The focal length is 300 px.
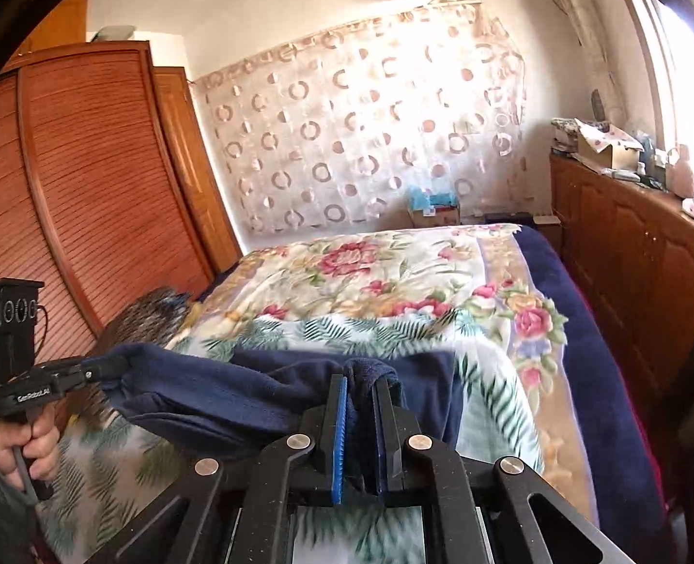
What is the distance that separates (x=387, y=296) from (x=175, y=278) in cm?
95.3

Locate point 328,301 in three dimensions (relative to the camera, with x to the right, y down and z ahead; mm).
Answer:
(-65, 66, 1015)

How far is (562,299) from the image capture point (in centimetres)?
73.5

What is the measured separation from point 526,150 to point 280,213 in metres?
1.82

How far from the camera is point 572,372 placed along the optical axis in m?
0.51

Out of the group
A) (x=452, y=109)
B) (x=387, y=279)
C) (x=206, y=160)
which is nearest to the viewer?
(x=387, y=279)

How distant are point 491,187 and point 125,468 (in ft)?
6.98

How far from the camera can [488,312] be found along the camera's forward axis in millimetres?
774

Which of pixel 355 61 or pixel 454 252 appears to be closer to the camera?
pixel 454 252

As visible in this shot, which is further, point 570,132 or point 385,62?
point 385,62

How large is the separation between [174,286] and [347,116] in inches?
57.30

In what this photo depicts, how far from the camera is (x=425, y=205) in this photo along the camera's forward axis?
5.869ft

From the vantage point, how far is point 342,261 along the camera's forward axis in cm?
128.8

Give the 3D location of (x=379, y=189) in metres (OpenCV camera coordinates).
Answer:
(0.221, -0.637, 1.969)

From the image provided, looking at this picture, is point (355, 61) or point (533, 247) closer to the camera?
point (533, 247)

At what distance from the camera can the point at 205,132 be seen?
1.96 metres

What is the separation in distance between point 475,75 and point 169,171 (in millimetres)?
1798

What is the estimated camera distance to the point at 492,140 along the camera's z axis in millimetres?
1587

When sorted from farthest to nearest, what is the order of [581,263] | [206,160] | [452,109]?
[206,160], [452,109], [581,263]

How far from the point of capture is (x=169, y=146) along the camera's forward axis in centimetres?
114.0

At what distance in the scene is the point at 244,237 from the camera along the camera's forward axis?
2376 mm

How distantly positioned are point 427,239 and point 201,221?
110.3 centimetres

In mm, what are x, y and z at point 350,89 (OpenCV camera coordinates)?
(11, -1258, 1653)
